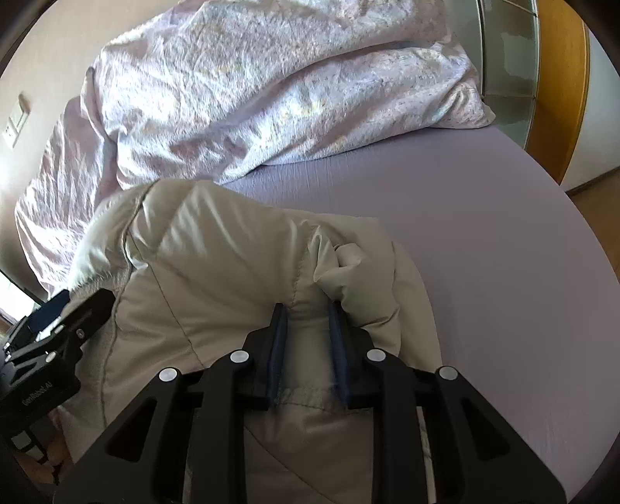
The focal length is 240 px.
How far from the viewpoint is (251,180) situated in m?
0.297

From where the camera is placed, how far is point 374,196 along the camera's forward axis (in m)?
0.221

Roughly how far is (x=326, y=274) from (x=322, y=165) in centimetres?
20.1

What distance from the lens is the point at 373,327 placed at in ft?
0.315

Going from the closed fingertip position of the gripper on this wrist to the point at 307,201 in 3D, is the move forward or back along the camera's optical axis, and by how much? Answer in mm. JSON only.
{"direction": "forward", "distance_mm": 115}

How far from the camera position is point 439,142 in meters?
0.229

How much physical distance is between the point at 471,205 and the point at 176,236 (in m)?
0.234

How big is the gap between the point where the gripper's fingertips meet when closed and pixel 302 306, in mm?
22

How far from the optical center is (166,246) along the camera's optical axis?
10.7cm

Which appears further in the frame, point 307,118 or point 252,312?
point 307,118

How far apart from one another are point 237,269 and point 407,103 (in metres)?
0.253

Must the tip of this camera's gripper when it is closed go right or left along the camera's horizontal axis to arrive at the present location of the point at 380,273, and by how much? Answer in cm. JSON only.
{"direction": "right", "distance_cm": 3.2}

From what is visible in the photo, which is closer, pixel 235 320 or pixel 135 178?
pixel 235 320

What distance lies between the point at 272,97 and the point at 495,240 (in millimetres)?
274

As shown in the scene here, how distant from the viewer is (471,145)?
0.213 m

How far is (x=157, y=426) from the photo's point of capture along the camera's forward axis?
42 mm

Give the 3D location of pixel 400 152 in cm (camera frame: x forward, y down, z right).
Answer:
(23.6, -11.3, 10.6)

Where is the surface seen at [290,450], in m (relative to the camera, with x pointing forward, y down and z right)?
(0.070, 0.080, -0.007)

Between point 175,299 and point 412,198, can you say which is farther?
point 412,198

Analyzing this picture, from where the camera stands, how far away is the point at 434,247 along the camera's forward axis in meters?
0.172

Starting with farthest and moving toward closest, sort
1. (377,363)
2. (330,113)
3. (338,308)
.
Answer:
(330,113), (338,308), (377,363)

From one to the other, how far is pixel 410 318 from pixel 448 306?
0.234 feet

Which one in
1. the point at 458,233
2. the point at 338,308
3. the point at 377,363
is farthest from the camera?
the point at 458,233

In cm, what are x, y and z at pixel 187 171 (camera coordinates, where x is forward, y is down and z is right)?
(27.8, -10.9, -16.1)

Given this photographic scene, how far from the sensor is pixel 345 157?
261mm

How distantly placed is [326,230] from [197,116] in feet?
0.776

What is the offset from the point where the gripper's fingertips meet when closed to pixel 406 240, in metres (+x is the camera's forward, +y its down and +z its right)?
(0.055, -0.046, 0.082)
